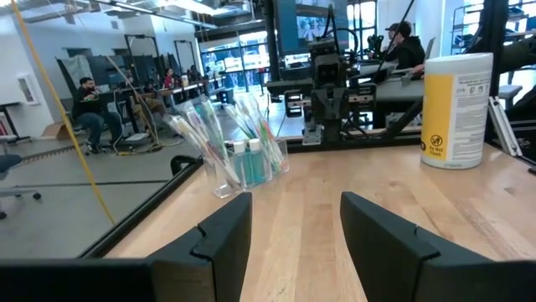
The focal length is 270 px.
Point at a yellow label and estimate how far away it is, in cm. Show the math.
Position in the image: (438, 83)
Edge pixels: (434, 157), (439, 74)
Size in pixels = √((439 - 434)² + (157 - 74)²) = 83 px
Actual size ≈ 16.3 cm
Distance from the camera = focal length · actual size / size in pixels = 270 · 16.3 / 83 = 53.0 cm
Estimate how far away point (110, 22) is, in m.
5.423
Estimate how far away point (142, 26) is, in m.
5.591
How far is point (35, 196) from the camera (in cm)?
305.4
